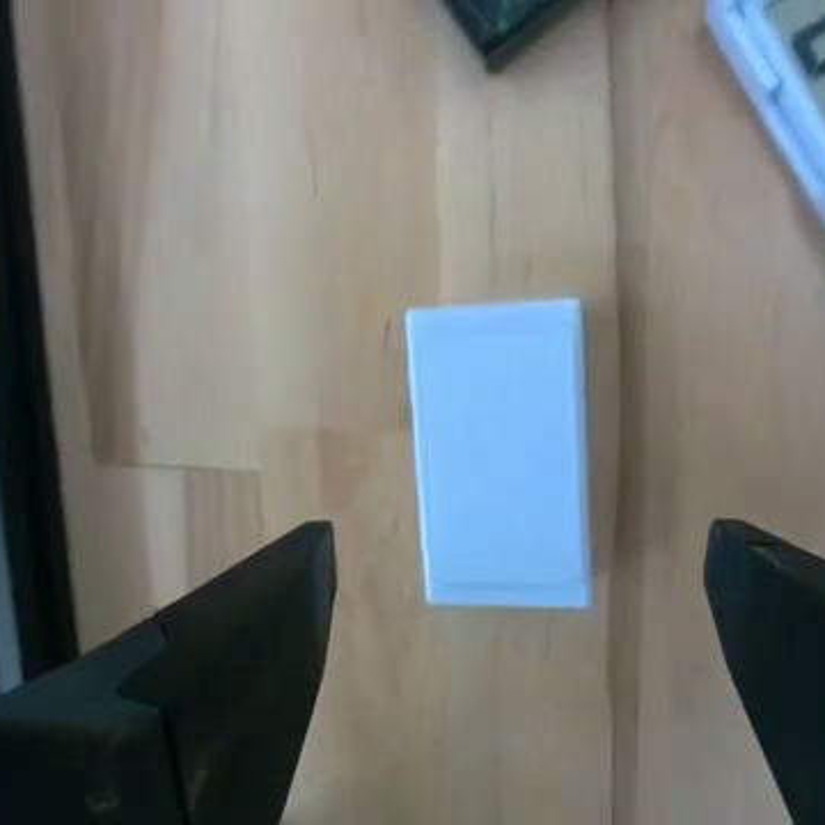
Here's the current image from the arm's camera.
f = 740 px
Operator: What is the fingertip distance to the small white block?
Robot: 43 mm.
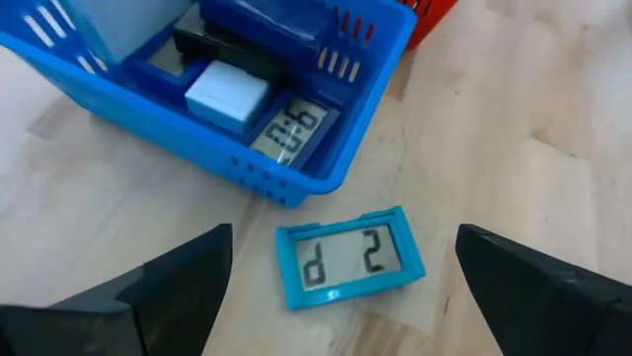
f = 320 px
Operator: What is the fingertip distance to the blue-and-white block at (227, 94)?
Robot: 102 mm.
